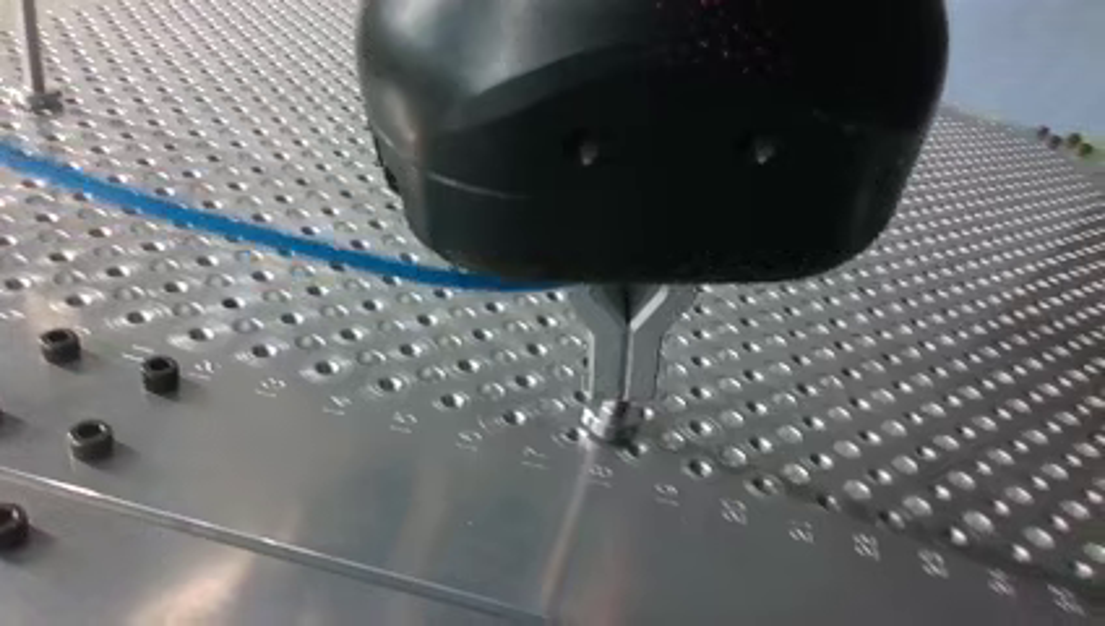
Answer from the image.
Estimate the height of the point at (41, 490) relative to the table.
about 0.0 cm
